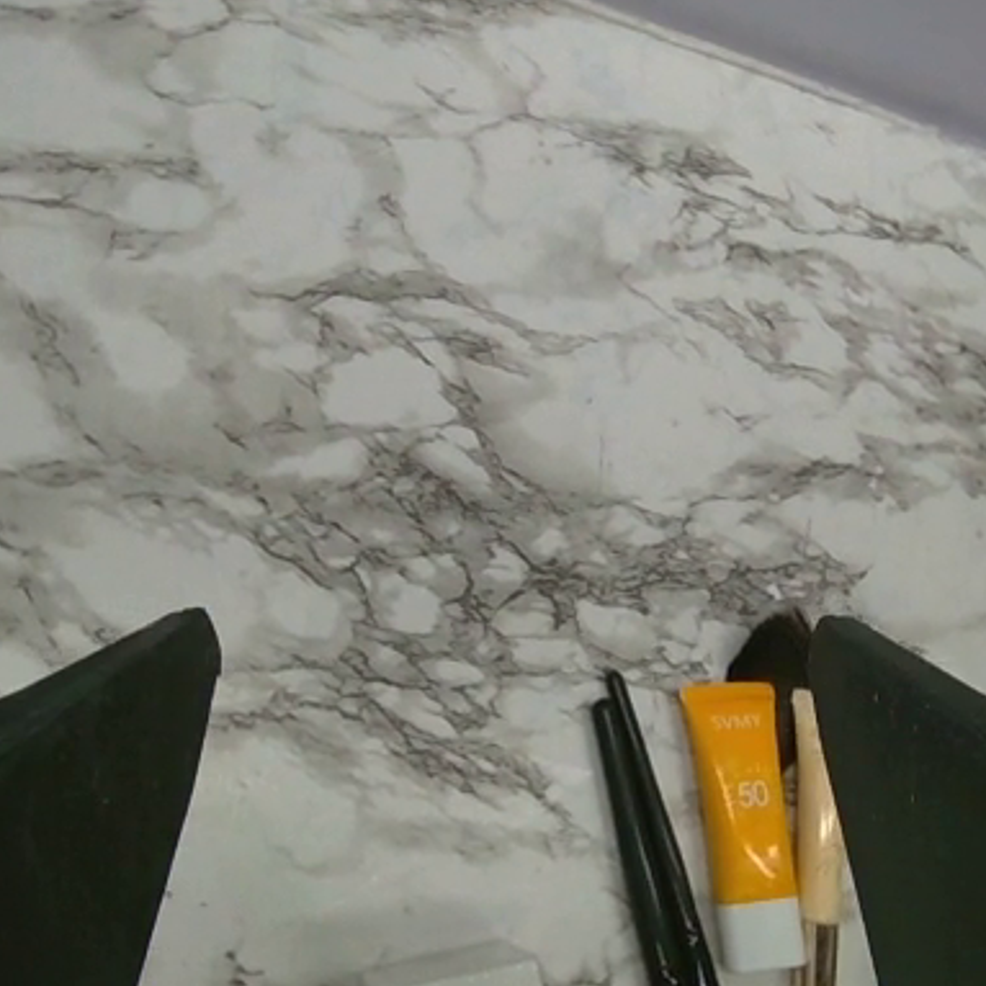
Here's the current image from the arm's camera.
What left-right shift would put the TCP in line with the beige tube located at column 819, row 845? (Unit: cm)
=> right by 11.9
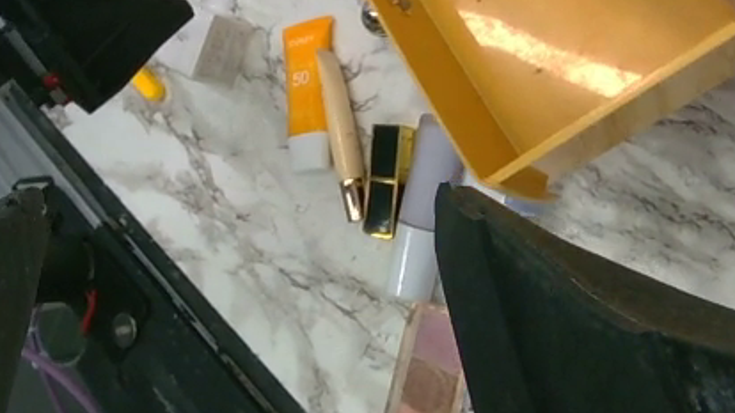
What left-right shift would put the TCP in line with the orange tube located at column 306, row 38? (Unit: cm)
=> right by 3.5
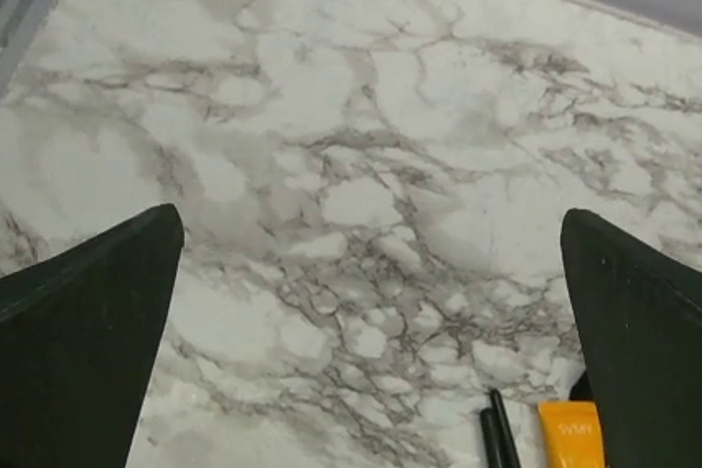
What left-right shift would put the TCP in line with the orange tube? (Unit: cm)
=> right by 12.1
